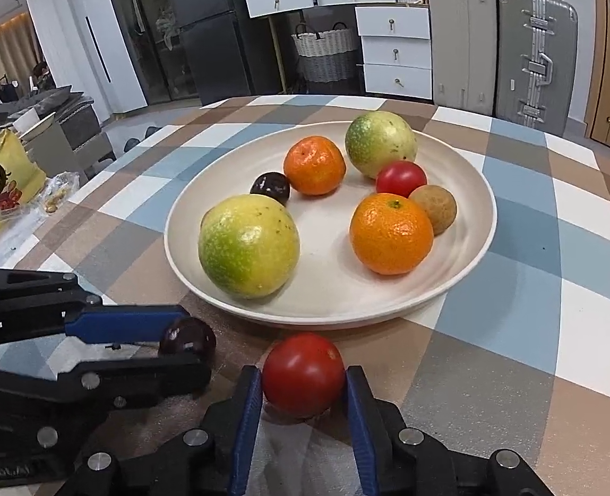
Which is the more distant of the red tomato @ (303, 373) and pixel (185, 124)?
Pixel (185, 124)
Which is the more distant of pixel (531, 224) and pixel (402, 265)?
Pixel (531, 224)
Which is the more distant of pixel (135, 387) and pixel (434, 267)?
Pixel (434, 267)
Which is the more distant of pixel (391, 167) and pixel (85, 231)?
Pixel (85, 231)
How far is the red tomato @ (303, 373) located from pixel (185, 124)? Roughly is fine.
18in
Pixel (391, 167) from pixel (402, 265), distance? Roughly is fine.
3in
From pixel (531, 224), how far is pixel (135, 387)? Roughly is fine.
9in
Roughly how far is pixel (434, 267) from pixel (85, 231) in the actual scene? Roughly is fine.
12in
